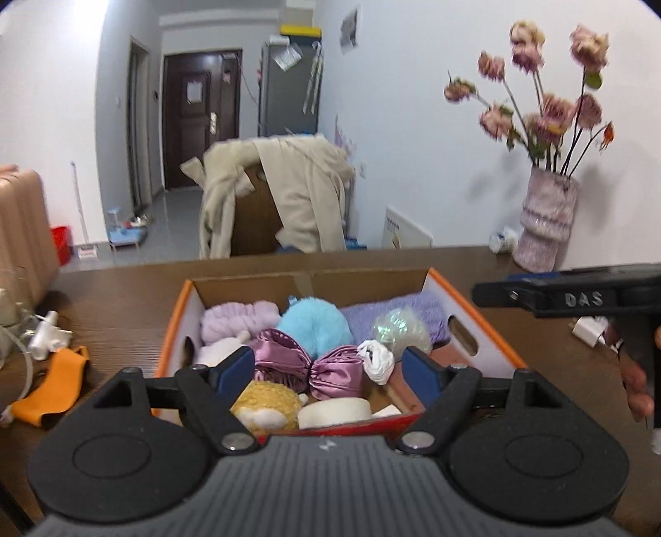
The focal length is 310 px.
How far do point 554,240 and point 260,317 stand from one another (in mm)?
642

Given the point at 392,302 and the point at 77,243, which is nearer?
the point at 392,302

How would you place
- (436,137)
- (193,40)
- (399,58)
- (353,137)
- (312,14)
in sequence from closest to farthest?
(436,137) < (399,58) < (353,137) < (312,14) < (193,40)

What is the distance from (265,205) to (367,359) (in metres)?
0.861

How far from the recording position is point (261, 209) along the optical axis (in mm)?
1044

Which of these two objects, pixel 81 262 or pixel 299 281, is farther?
pixel 81 262

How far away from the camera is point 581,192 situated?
1.737 ft

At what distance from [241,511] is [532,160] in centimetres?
75.1

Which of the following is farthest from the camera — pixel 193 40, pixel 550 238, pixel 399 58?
pixel 193 40

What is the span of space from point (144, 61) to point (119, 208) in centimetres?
206.5

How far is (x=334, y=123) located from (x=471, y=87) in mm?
1855

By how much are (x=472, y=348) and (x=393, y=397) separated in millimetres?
119

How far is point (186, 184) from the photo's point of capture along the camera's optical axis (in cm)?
409.3

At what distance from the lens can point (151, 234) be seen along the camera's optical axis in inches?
101.66

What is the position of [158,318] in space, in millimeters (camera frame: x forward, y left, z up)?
(391, 245, -61)

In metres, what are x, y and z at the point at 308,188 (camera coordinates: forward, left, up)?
(1.043, 0.074, 0.301)

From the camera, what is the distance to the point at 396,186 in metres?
1.445

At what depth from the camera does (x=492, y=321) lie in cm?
43.7

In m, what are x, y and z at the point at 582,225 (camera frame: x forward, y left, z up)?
(0.542, -0.599, 0.118)

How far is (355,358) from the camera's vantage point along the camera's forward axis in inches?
11.47

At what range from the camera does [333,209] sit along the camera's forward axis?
1.066 m

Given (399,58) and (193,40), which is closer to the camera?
(399,58)

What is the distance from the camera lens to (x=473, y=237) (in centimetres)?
95.7
